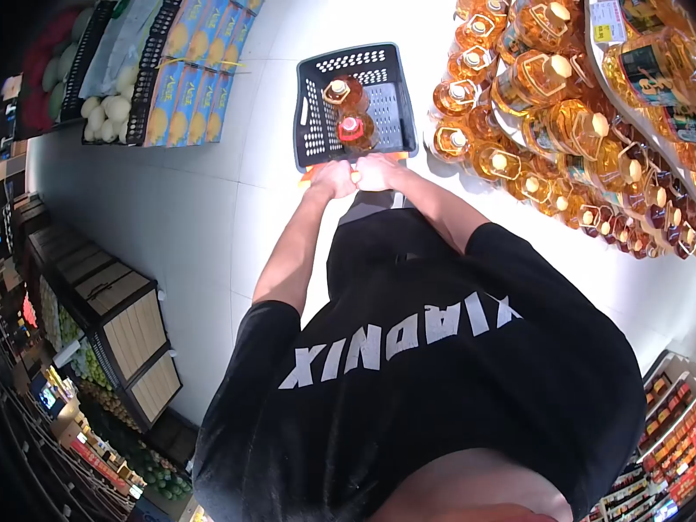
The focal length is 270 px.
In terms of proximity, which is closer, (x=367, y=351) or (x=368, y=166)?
(x=367, y=351)

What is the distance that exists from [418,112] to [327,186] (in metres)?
0.898

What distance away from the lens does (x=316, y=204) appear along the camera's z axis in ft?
1.562

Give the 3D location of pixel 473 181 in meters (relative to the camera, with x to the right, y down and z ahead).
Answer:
(0.647, -0.425, 1.245)

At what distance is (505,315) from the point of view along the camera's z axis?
0.202 m

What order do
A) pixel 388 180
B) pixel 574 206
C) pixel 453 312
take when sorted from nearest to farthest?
pixel 453 312, pixel 388 180, pixel 574 206

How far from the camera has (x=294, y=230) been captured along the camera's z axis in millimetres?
429

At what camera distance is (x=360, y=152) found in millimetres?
1182

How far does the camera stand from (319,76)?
87.4cm

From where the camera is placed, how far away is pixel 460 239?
363mm

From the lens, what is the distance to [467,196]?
1158mm

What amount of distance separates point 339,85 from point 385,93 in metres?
0.364

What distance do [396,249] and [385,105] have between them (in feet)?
3.285

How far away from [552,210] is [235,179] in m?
1.745

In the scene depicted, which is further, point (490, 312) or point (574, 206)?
point (574, 206)

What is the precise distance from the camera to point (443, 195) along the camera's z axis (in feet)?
1.296

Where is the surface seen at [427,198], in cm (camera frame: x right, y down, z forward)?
(12.8, -10.3, 41.5)

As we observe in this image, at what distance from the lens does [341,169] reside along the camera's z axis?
0.543 meters

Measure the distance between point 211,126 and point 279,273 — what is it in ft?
4.618

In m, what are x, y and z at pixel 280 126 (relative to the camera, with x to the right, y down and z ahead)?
(-0.412, -0.795, 1.403)

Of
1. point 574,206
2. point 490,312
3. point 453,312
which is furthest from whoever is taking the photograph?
point 574,206

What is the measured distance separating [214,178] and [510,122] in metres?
1.574
